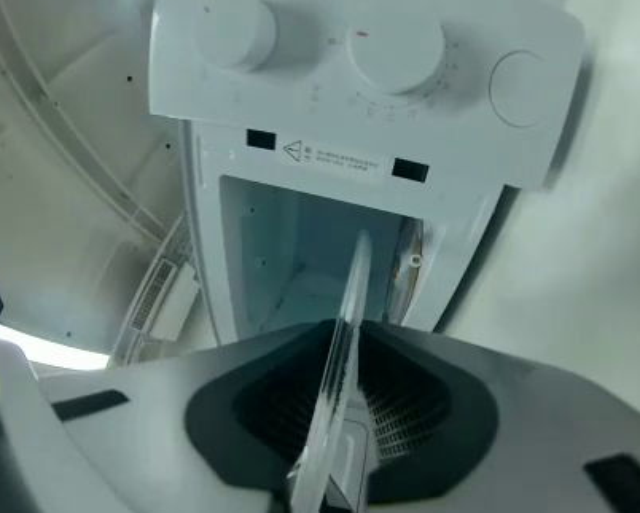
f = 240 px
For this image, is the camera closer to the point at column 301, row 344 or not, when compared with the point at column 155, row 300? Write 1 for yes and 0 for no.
1
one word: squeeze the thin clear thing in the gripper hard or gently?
Gently
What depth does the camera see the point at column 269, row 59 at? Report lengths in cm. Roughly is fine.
I'd say 9 cm.
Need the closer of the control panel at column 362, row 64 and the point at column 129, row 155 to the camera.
the control panel at column 362, row 64
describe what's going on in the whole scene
A gripper is holding a thin, clear object edge-on in front of a white appliance with its cavity open. The appliance has dials on its front above the opening. The surroundings are mostly pale, with a curved, distorted look on the left.
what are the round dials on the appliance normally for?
They're turned to adjust the appliance's settings.
